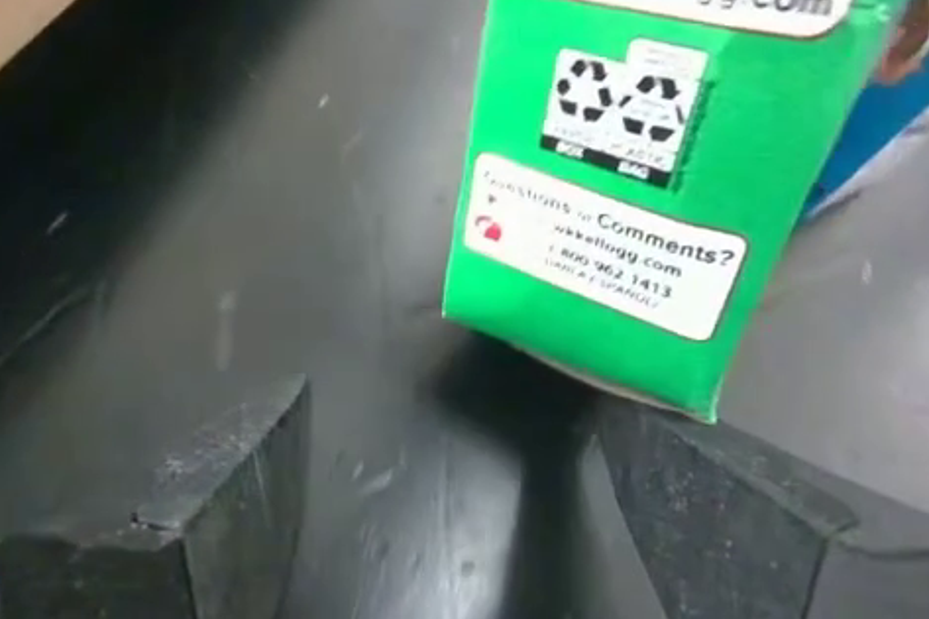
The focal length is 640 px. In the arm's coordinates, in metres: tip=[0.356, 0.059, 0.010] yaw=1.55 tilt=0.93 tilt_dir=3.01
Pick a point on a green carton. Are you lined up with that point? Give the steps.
Green carton: pixel (629, 148)
Going straight down, the gripper lands at: (439, 435)
Offset right in the picture ≈ 0.012 m
Offset up in the picture ≈ 0.015 m
Picture right, in the arm's axes = (cos(yaw), sin(yaw)) = (cos(1.55), sin(1.55)) = (0.021, 1.000)
Picture up, in the arm's axes = (-sin(yaw), cos(yaw)) = (-1.000, 0.021)
Move = offset right × picture right + offset up × picture up = 0.012 × (0.021, 1.000) + 0.015 × (-1.000, 0.021) = (-0.015, 0.012) m
Target = tip + move = (0.356, 0.059) + (-0.015, 0.012) = (0.341, 0.071) m
Length of the move = √((-0.015)² + 0.012²) = 0.019 m
Lined up (within 0.02 m)? 0.019 < 0.02, so yes
